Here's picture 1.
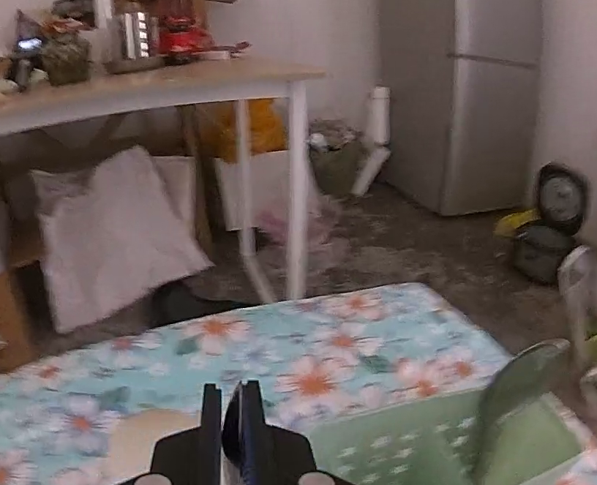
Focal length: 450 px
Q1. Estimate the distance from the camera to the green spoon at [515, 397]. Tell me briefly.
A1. Roughly 7.9 inches from the viewpoint.

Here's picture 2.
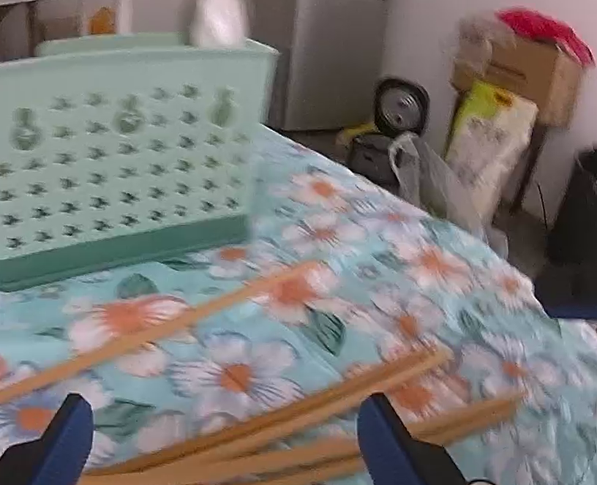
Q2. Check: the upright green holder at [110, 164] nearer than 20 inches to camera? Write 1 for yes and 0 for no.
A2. 1

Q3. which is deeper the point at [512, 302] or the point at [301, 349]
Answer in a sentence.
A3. It's the point at [512, 302].

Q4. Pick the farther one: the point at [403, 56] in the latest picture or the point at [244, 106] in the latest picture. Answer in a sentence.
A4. The point at [403, 56] in the latest picture is the farther one.

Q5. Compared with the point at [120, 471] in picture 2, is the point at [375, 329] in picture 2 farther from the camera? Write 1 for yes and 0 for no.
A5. 1

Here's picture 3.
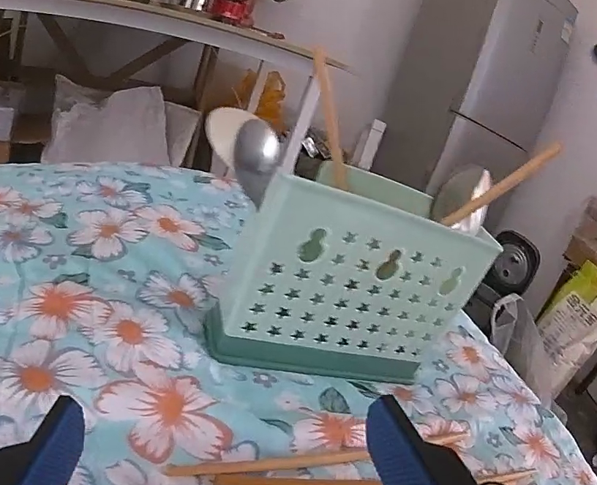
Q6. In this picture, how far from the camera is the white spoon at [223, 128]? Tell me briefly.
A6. About 11.2 inches from the camera.

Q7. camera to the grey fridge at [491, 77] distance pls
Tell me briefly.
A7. About 73.8 inches from the camera.

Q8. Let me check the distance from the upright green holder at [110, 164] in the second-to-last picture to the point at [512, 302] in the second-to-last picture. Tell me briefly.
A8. Around 11.2 inches.

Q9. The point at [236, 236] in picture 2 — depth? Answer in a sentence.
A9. The depth is 12.7 inches.

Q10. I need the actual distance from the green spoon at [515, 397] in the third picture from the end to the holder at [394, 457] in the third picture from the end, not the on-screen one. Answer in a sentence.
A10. It comes to 2.8 inches.

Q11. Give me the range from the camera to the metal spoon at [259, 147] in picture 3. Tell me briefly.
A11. Roughly 10.4 inches from the viewpoint.

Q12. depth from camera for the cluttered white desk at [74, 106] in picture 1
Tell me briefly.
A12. Maybe 27.8 inches.

